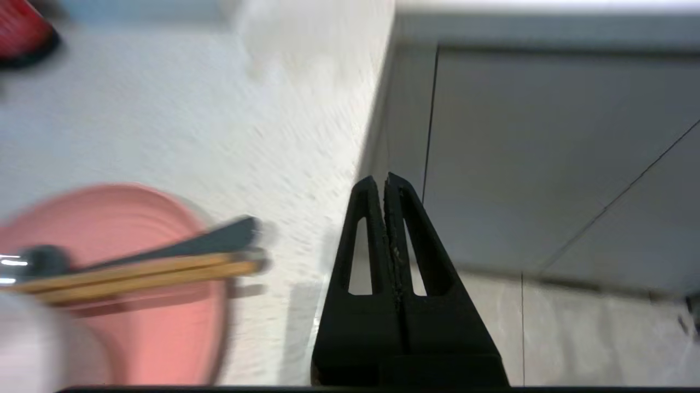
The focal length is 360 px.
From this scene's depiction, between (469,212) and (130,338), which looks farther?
(469,212)

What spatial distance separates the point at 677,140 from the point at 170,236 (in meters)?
0.600

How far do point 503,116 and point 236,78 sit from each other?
0.342 m

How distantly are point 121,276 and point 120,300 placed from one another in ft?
0.102

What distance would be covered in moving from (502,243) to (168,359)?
73.6 cm

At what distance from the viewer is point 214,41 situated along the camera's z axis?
0.403 metres

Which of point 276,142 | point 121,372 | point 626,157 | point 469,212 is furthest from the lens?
point 469,212

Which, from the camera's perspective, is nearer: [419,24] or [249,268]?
[249,268]

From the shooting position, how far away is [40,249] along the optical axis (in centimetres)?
25.4

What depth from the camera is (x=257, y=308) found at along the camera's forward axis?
0.234 metres

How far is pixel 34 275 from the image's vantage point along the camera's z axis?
24.0cm

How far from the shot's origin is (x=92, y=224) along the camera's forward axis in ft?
0.856

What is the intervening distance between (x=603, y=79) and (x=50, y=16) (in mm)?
703

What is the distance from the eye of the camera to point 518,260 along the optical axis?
848 mm

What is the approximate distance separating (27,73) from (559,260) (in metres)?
0.996

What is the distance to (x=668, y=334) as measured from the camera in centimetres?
88.5

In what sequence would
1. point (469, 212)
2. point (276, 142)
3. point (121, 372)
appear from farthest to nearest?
point (469, 212)
point (276, 142)
point (121, 372)

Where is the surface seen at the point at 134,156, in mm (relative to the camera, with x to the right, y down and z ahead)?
(-200, -42, 325)

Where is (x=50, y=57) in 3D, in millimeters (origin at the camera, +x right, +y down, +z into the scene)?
(-373, -180, 436)

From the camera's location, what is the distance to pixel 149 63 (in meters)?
0.399

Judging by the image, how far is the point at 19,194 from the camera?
32.0 cm

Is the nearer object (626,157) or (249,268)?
(249,268)

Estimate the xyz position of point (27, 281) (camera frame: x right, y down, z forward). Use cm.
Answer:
(-21.2, 5.3, 23.1)
